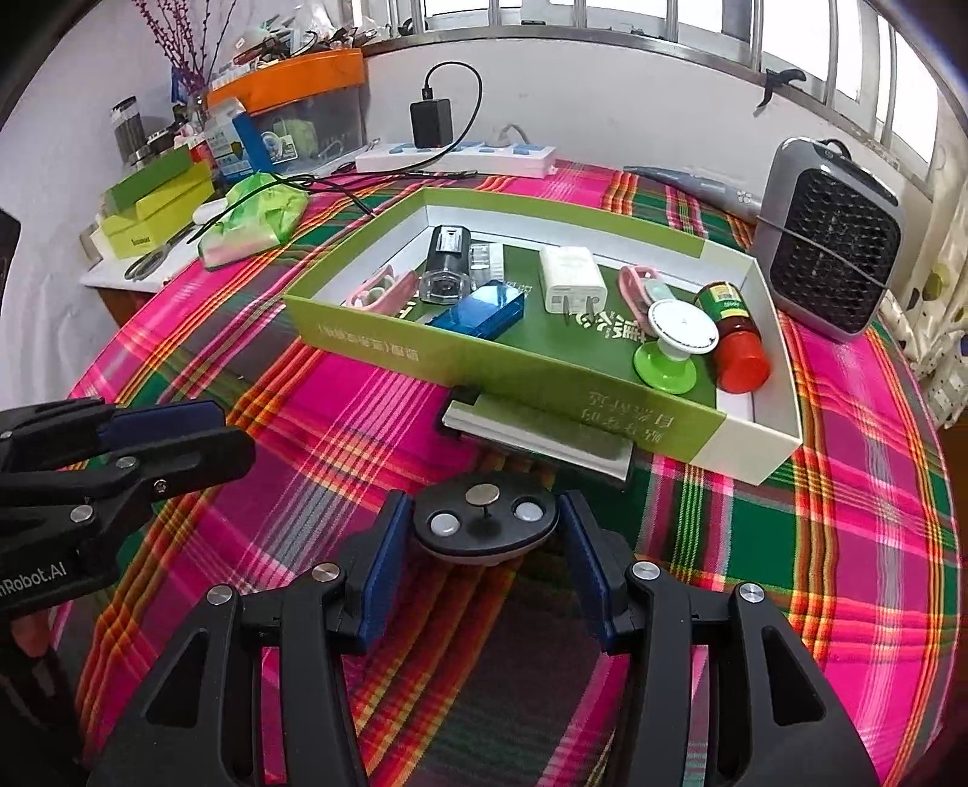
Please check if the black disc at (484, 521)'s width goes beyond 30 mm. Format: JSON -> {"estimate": true}
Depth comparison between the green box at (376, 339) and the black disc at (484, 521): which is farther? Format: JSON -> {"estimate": "green box"}
